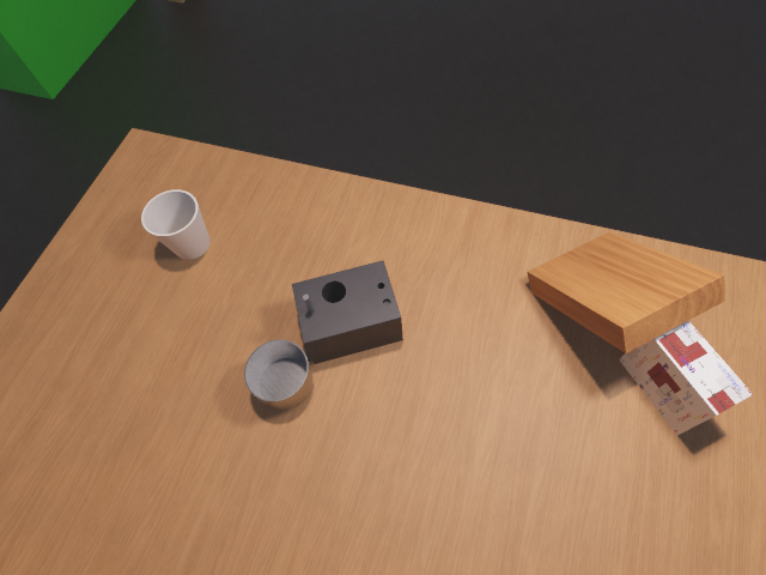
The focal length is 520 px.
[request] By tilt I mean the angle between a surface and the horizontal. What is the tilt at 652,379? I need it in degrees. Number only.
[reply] 90
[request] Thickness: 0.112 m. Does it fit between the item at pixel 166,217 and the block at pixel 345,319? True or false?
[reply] True
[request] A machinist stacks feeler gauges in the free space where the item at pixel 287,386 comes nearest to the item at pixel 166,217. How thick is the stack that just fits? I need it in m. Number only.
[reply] 0.193
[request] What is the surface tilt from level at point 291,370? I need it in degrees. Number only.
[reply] 0
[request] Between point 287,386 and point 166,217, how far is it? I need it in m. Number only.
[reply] 0.303
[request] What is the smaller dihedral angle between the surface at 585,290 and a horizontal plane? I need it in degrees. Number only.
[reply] 36
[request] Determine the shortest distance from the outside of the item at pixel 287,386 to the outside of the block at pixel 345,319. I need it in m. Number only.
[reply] 0.004
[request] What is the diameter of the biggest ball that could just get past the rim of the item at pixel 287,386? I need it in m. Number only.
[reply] 0.072
